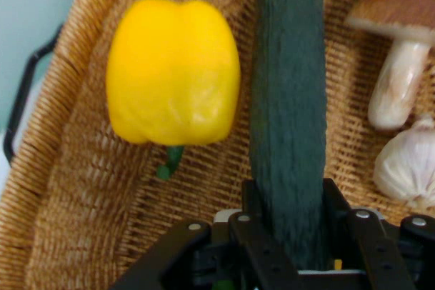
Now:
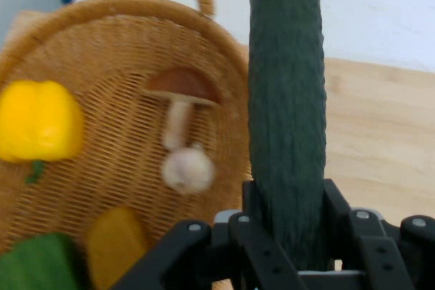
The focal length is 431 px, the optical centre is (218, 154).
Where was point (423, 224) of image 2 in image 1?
on the gripper
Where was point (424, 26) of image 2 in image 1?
out of view
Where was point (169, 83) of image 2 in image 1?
[417, 12]
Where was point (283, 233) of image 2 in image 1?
moved
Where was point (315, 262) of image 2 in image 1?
moved
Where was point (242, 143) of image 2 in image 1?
out of view
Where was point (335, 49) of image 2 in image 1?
out of view
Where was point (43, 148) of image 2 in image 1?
[195, 126]
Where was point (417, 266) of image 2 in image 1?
moved
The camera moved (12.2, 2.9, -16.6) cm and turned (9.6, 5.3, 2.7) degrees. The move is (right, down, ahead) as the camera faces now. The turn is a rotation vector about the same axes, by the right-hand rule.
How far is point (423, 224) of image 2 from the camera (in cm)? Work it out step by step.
In image 1: it moves with the camera, so can't triangulate
Depth ≈ 14.7 cm
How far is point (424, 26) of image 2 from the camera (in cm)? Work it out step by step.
In image 1: out of view, so can't triangulate
Depth ≈ 50.8 cm
